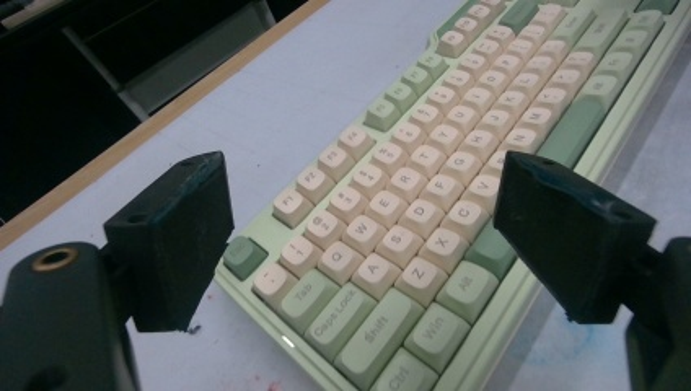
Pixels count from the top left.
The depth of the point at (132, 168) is 35.2 centimetres.
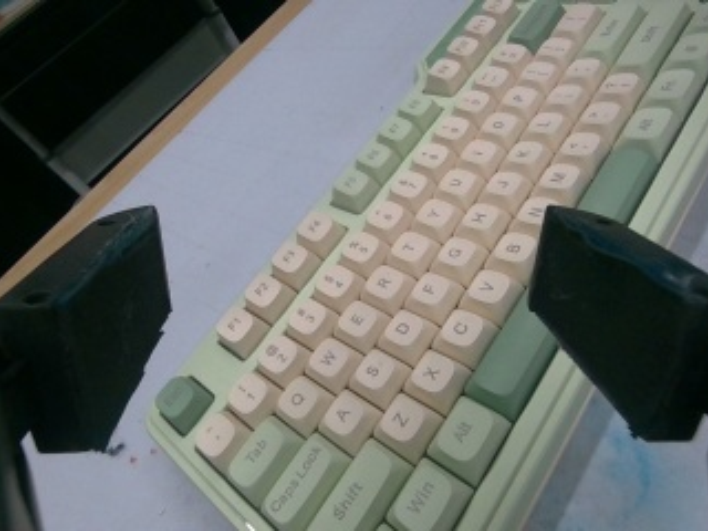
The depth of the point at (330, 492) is 15.6 centimetres.
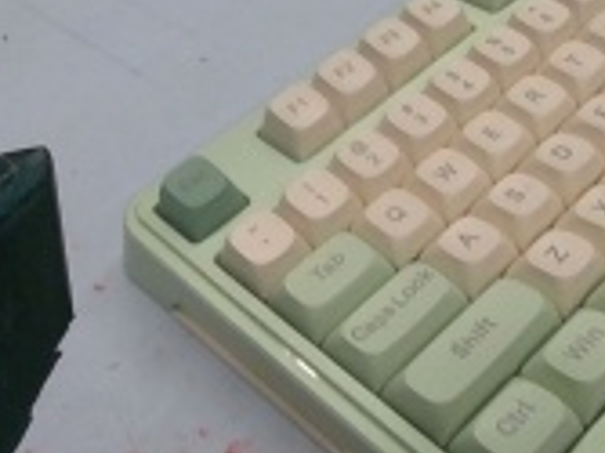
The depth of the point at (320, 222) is 19.7 centimetres.
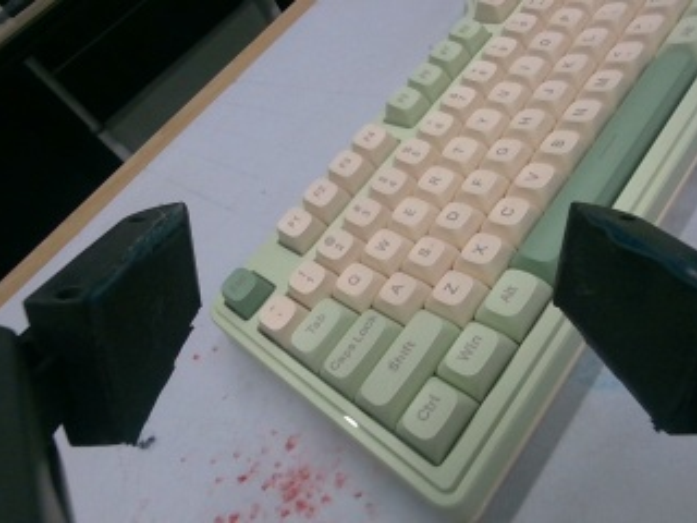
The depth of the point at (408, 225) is 19.4 centimetres.
